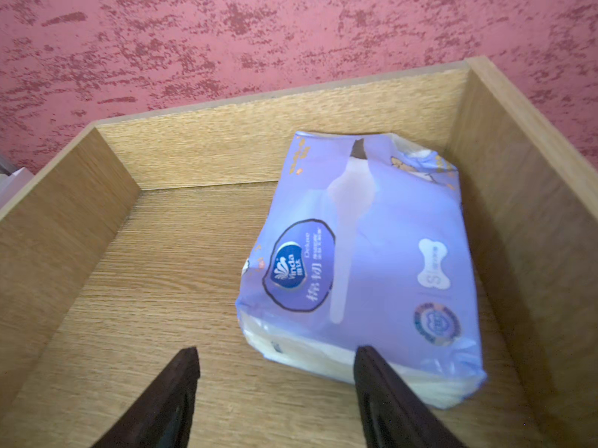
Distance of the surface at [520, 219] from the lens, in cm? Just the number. 13.2
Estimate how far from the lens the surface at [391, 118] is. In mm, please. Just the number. 199
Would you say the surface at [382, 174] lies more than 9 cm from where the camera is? yep
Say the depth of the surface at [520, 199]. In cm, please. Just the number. 13.1
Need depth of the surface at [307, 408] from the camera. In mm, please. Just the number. 137
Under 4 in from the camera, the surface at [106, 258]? nope
